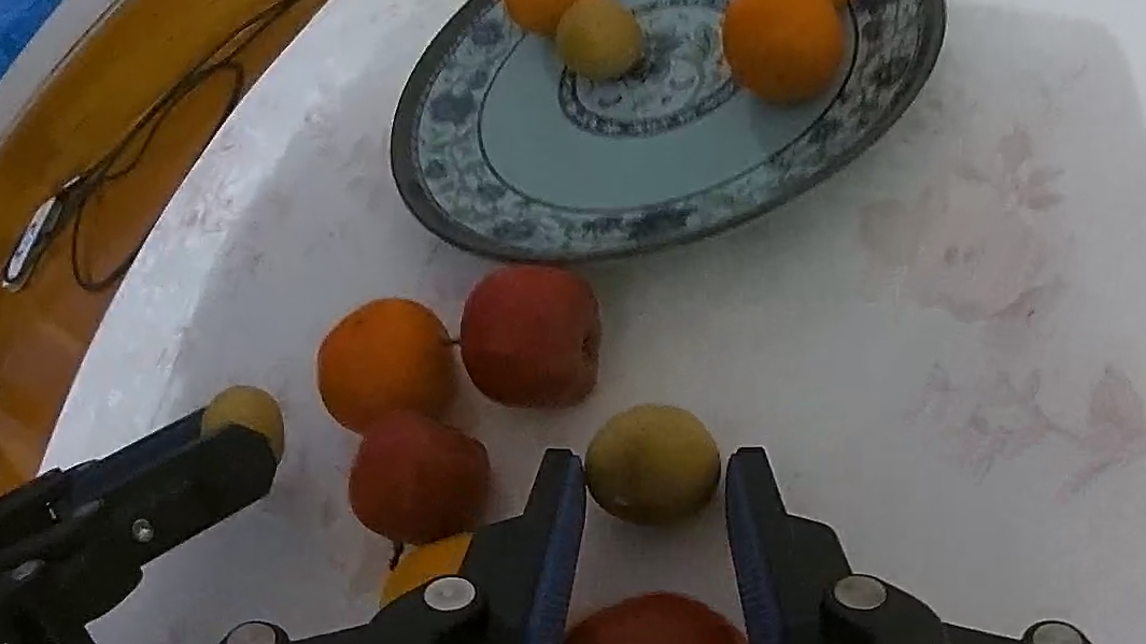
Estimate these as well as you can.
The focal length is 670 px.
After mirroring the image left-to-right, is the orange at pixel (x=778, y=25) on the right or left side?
left
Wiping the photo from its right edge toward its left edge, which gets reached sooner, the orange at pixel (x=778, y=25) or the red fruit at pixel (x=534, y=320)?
the orange
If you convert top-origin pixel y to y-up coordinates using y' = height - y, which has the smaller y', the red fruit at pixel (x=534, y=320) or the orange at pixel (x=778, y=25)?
the red fruit
